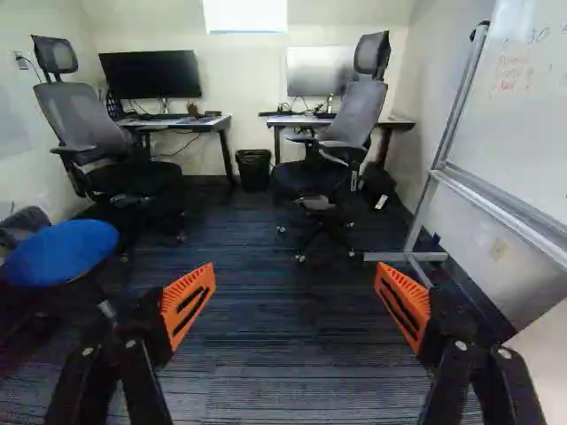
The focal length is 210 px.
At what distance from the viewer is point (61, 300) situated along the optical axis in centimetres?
114.8

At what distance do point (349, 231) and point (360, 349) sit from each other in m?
0.937

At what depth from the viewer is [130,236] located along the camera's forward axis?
5.238 ft

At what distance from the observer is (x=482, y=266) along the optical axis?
110.8cm

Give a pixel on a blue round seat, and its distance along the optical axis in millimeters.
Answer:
(61, 252), 653 millimeters

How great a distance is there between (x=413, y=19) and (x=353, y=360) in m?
2.613

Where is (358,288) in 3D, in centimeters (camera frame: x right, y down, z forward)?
(39.9, 39.5, 124.3)

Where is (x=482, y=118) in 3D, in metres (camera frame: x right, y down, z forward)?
(0.724, -0.391, 0.774)

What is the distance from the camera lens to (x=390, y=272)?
0.153 metres

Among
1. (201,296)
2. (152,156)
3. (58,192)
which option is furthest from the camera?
(152,156)

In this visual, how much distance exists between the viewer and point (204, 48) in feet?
6.132

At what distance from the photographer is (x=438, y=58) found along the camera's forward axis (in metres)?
1.470

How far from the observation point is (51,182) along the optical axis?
1.621m

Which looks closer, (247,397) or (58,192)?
(247,397)

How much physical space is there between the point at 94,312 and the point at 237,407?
3.005 feet

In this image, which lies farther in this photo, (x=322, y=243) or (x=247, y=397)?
(x=322, y=243)

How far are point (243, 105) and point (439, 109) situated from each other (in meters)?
1.732

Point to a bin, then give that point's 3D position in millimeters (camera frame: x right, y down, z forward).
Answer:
[254,168], at (-391, -569, 2257)

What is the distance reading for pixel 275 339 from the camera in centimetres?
99.2
